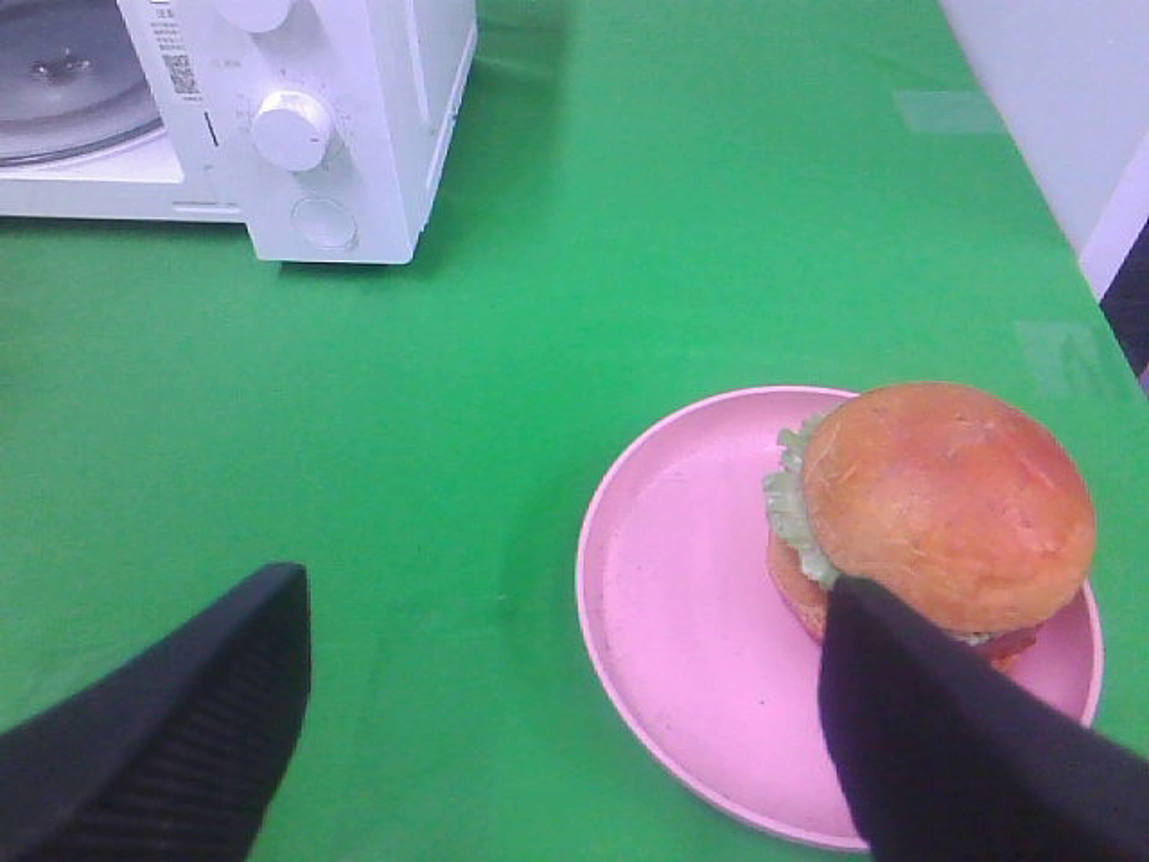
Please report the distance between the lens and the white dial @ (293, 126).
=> 438 millimetres
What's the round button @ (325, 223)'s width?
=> 35 millimetres
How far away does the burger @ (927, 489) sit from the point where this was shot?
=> 303 millimetres
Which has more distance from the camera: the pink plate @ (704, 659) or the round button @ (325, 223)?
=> The round button
